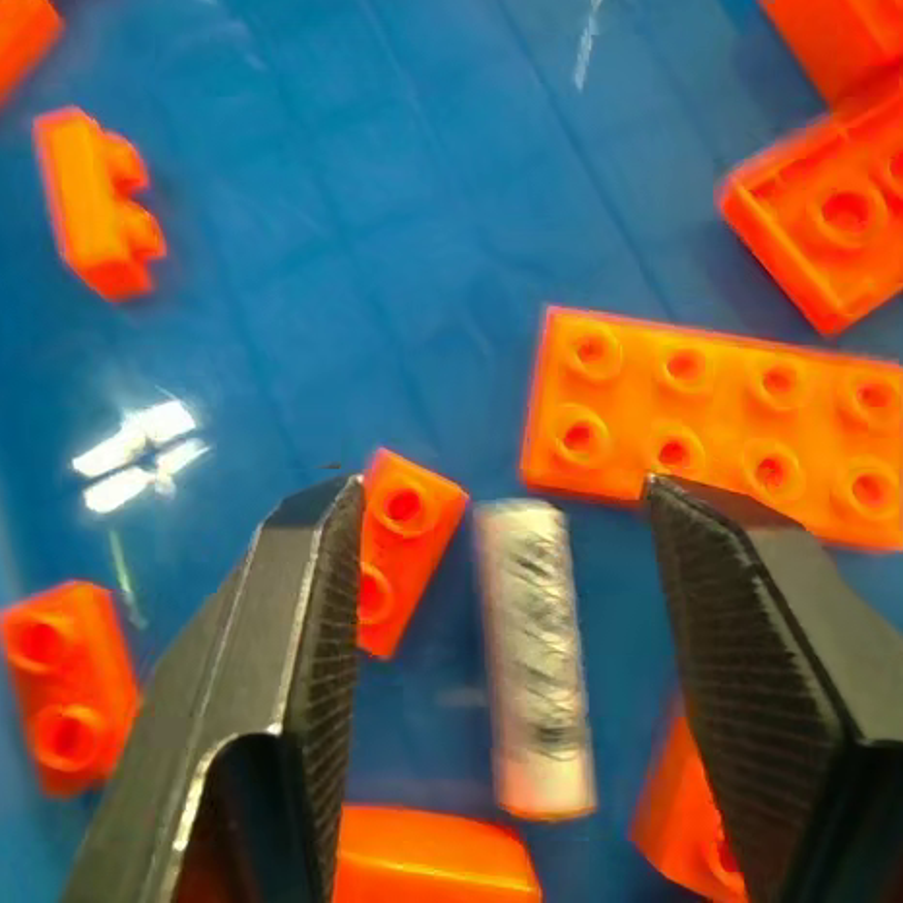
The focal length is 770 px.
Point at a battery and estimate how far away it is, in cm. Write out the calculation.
Pixel: (535, 655)
Endpoints: (520, 500), (547, 820)
Apparent size = sqrt((547 - 520)^2 + (820 - 500)^2) = 321 px
Actual size: about 4.9 cm
Distance from the camera = focal length * actual size / apparent size = 770 * 4.9 / 321 = 11.8 cm
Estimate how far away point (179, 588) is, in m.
0.139
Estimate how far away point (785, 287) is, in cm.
13.7
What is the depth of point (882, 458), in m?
0.125
